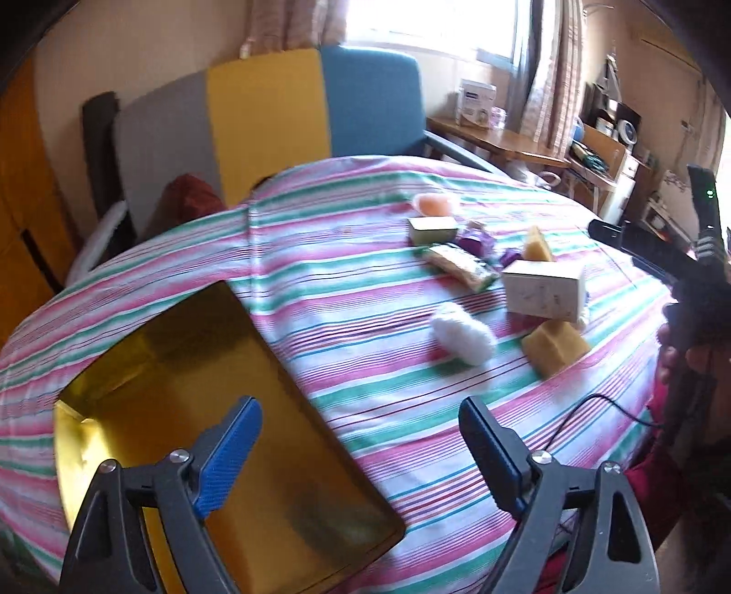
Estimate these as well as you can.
distance camera the spot at (357, 502)
=> approx. 180 mm
distance camera the spot at (504, 151)
=> approx. 776 mm
distance camera the spot at (429, 221)
=> approx. 383 mm
distance camera the spot at (161, 246)
=> approx. 391 mm
distance camera the spot at (394, 262)
=> approx. 362 mm
distance camera the spot at (219, 165)
=> approx. 730 mm
